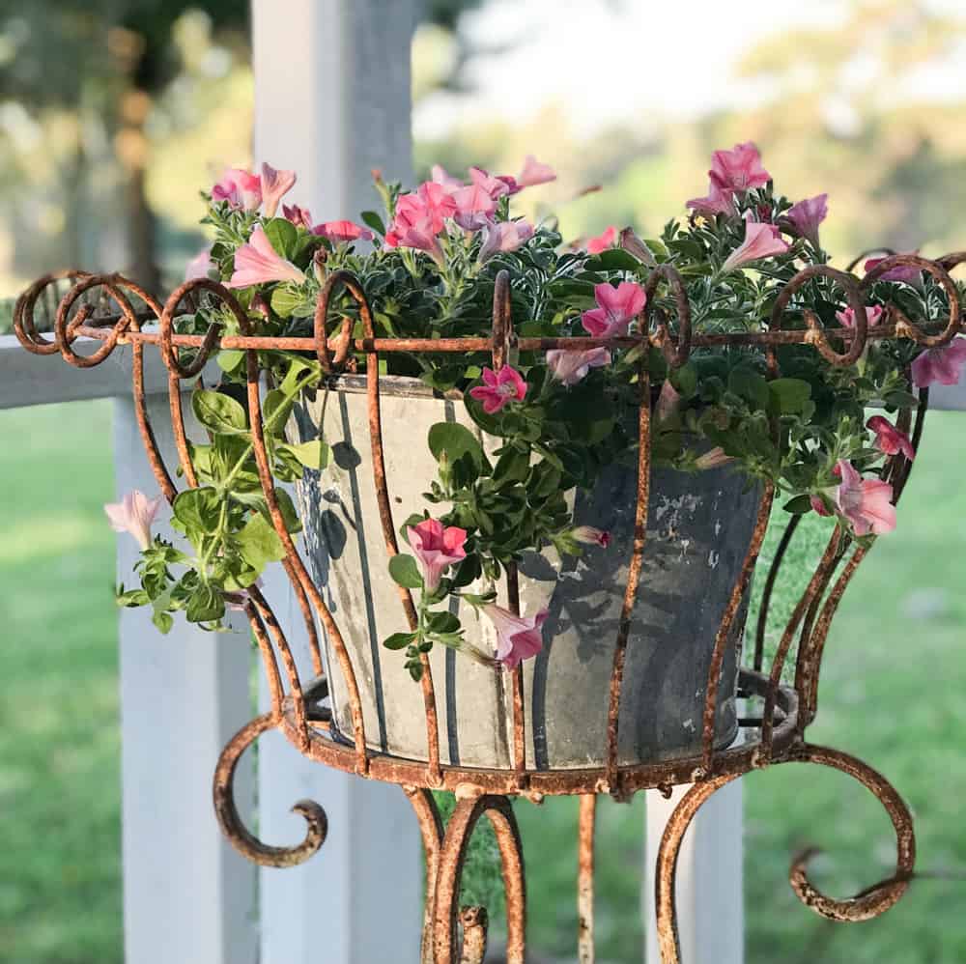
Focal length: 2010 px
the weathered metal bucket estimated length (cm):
26.7
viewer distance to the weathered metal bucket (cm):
113.7
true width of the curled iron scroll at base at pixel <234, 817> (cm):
6.3
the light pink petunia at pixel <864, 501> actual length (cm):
4.7
